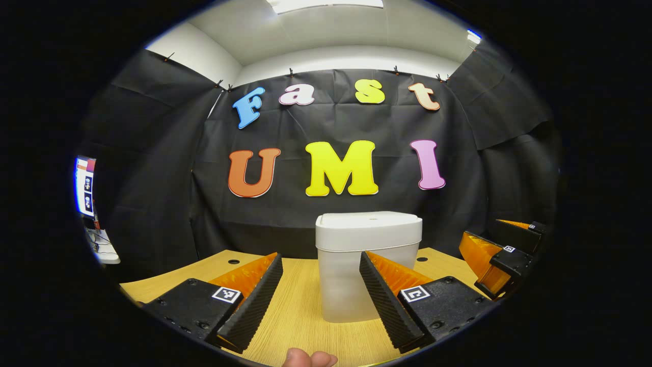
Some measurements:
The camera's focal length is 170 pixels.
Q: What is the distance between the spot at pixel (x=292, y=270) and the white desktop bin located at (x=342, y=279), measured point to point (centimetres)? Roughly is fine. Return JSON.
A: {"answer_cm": 38}
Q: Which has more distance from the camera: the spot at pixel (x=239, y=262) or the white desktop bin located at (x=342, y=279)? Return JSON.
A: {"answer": "spot at pixel (x=239, y=262)"}
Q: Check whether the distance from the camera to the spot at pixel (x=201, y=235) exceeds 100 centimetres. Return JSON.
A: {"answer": false}
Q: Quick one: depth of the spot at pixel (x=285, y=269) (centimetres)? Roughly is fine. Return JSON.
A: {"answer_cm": 51}
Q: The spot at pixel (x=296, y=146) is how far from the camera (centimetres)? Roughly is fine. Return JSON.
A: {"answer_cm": 75}
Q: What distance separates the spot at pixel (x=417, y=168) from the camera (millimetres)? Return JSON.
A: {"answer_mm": 677}
